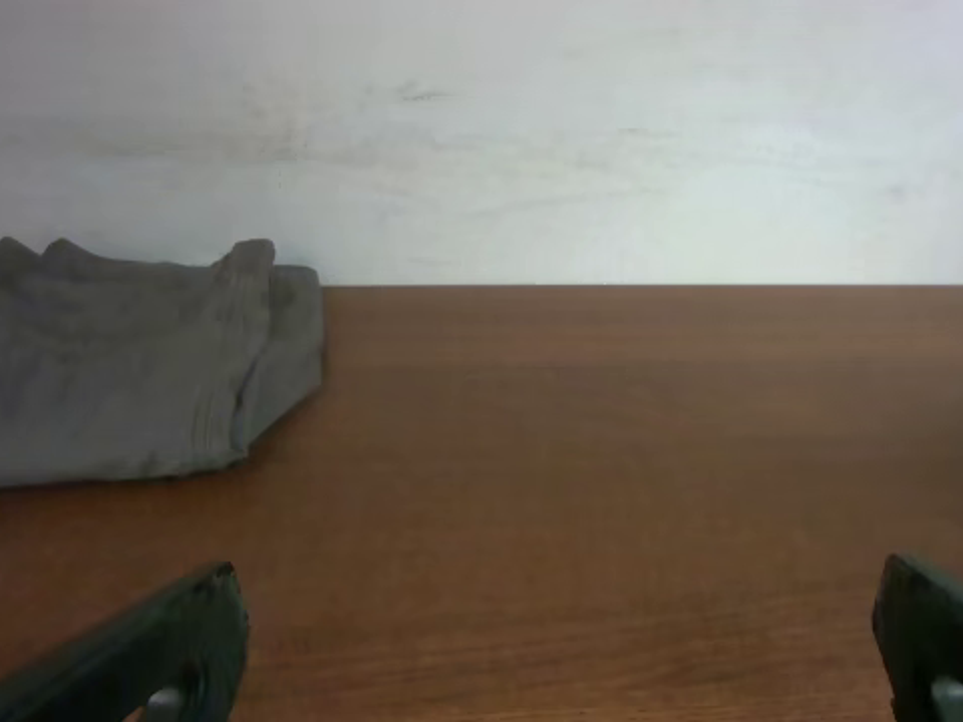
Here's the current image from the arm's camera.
Along the direction of approach, how far does the grey cloth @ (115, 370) lie ahead of the tips in cm?

30

Would the gripper have to move left or right to meet the grey cloth?

left

